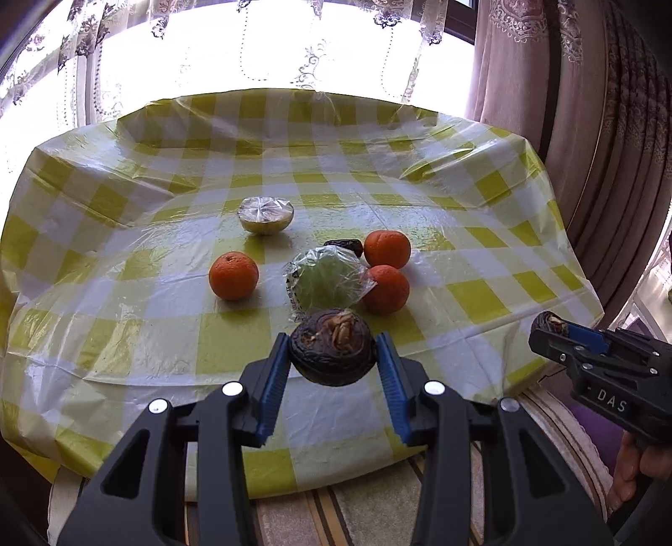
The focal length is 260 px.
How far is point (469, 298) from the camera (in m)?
0.230
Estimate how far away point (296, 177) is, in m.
0.443
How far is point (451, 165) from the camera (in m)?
0.443
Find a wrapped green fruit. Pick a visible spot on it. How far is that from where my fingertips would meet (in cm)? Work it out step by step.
Where the fingertips would meet: pixel (334, 344), depth ≈ 13.1 cm
Wrapped green fruit: pixel (325, 281), depth ≈ 17.4 cm
Ahead = object depth - fingertip depth = 17.4 - 13.1 = 4.3 cm
Right of the fingertips ≈ -0.6 cm
Down from the fingertips ≈ -3.1 cm
Straight-line distance = √(ahead² + right² + down²) = √(4.3² + (-0.6)² + (-3.1)²) = 5.3 cm
